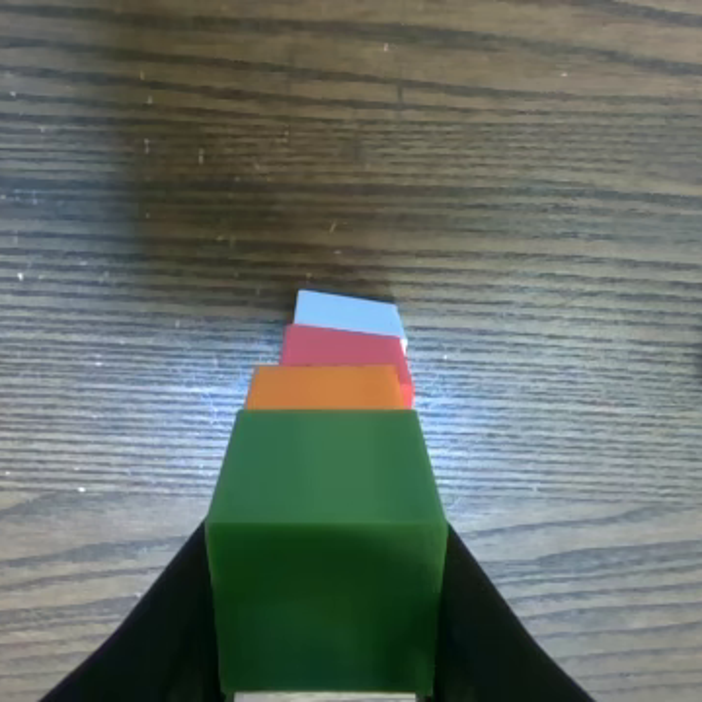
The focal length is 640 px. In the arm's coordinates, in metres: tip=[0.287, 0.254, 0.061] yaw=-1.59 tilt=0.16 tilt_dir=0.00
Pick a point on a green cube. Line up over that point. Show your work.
Green cube: at (324, 525)
Where the gripper would land: (320, 553)
Offset right in the picture: about 0.001 m
Offset up in the picture: about 0.020 m
Picture right, in the arm's axes = (cos(yaw), sin(yaw)) = (cos(-1.59), sin(-1.59)) = (-0.019, -1.000)
Picture up, in the arm's axes = (-sin(yaw), cos(yaw)) = (1.000, -0.019)
Move = offset right * picture right + offset up * picture up = 0.001 * (-0.019, -1.000) + 0.020 * (1.000, -0.019) = (0.020, -0.001) m
Goal = tip + move = (0.287, 0.254) + (0.020, -0.001) = (0.307, 0.253) m
Distance to move = sqrt(0.020^2 + (-0.001)^2) = 0.02002 m
Already lined up (within 0.02 m)? 0.02002 >= 0.02, so no
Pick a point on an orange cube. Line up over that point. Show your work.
Orange cube: at (289, 387)
Where the gripper would land: (320, 553)
Offset right in the picture: about -0.005 m
Offset up in the picture: about 0.024 m
Picture right, in the arm's axes = (cos(yaw), sin(yaw)) = (cos(-1.59), sin(-1.59)) = (-0.019, -1.000)
Picture up, in the arm's axes = (-sin(yaw), cos(yaw)) = (1.000, -0.019)
Move = offset right * picture right + offset up * picture up = -0.005 * (-0.019, -1.000) + 0.024 * (1.000, -0.019) = (0.024, 0.005) m
Goal = tip + move = (0.287, 0.254) + (0.024, 0.005) = (0.311, 0.259) m
Distance to move = sqrt(0.024^2 + 0.005^2) = 0.025 m
Already lined up (within 0.02 m)? 0.025 >= 0.02, so no
